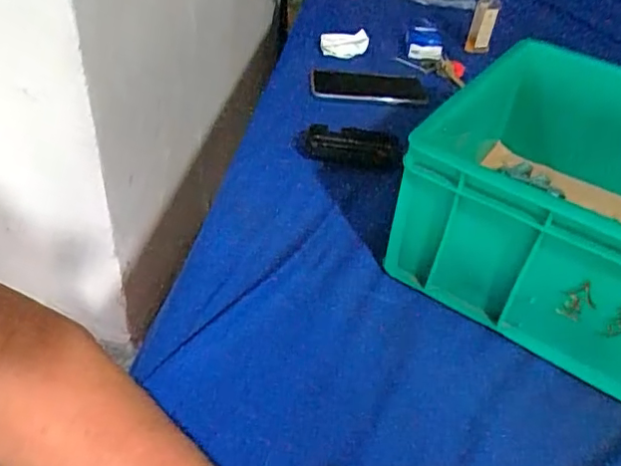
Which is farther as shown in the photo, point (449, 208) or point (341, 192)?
point (341, 192)

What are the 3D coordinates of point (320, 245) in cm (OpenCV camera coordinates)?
(1.0, 1.2, 53.4)

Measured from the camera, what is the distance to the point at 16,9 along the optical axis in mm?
743

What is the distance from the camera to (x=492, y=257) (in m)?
0.443

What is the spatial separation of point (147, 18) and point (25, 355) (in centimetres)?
87.2

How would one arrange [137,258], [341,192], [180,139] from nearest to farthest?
[341,192] < [180,139] < [137,258]

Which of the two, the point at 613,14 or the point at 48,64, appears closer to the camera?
the point at 48,64

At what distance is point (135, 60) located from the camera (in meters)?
1.124

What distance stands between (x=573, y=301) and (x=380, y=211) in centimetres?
20.3

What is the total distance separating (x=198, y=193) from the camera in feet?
4.823

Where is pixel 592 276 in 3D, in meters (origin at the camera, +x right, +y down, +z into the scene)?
(0.205, 0.031, 0.401)

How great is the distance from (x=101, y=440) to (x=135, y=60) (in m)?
0.968

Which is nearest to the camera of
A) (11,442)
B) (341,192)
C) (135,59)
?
(11,442)

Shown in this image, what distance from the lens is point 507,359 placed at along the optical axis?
45.1cm

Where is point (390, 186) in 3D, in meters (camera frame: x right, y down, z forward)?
(0.084, -0.049, 0.582)

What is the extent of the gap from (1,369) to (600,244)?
1.278 ft

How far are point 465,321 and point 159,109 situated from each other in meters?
0.986

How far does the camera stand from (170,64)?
1.188m

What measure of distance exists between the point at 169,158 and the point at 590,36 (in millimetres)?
1076

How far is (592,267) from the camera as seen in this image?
1.299ft

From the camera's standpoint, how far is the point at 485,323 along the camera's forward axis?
47.4 centimetres

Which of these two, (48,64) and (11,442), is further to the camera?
(48,64)

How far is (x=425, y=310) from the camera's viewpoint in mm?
484
